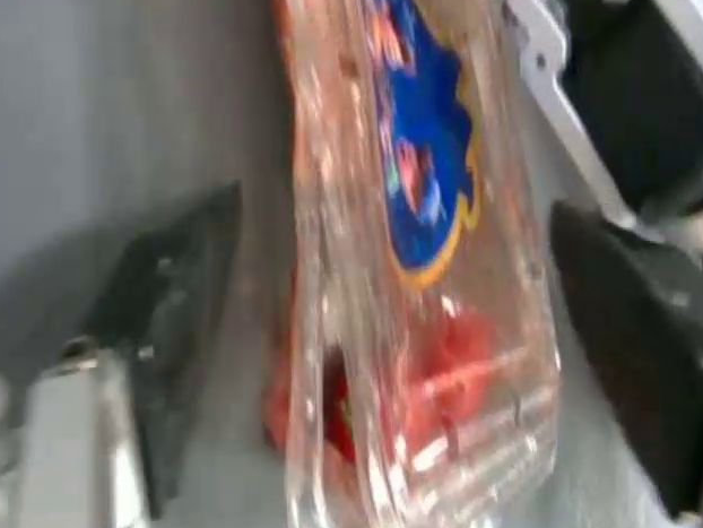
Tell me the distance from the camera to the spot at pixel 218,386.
12.0 centimeters
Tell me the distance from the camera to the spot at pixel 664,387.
8.5 centimeters
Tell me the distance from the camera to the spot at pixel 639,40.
11.4 centimeters
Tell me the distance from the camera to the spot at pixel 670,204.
12.2 centimeters
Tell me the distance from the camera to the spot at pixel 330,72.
11.3 centimeters
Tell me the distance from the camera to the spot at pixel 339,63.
11.4 centimeters
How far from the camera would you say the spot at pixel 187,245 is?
9.8 centimeters
